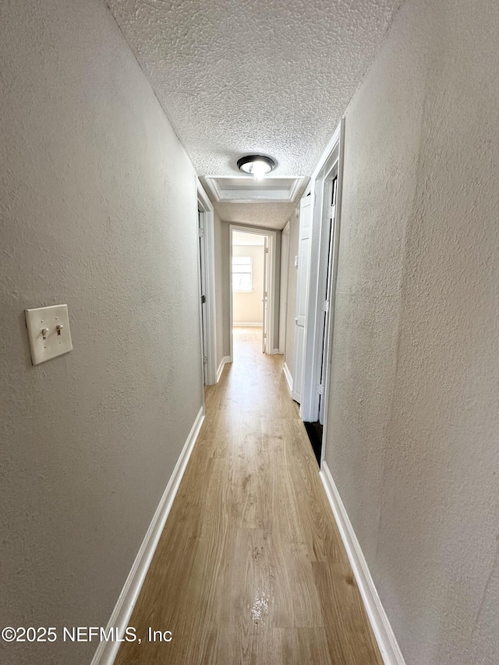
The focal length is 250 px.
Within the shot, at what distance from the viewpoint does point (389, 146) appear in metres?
0.90

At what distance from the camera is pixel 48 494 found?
23.8 inches

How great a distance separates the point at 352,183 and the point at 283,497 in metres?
1.80

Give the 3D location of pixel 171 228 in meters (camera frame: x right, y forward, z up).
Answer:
(-0.46, 1.46, 0.62)

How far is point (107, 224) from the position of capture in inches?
33.0

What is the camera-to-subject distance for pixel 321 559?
3.85ft

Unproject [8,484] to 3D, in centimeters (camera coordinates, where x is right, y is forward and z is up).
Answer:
(-49, 51, -31)

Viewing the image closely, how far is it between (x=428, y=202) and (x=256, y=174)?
5.32 feet

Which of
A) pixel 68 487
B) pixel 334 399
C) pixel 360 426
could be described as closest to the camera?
pixel 68 487

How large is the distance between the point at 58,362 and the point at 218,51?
4.21 ft

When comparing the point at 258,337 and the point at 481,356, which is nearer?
the point at 481,356

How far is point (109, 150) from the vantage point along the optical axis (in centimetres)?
83

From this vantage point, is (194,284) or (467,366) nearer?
(467,366)

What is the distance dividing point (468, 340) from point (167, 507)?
160 cm

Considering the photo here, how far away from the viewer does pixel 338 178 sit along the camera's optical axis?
141 cm

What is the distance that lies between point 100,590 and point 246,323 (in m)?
6.02

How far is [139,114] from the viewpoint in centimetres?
104

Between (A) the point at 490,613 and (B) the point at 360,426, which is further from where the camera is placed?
(B) the point at 360,426

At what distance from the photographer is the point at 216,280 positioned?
11.1 feet

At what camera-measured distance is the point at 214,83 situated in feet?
3.69

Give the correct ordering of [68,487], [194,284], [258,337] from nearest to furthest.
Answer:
[68,487]
[194,284]
[258,337]

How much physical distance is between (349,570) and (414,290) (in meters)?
1.27

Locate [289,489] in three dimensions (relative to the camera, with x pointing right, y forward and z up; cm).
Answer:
(26, 157, -100)
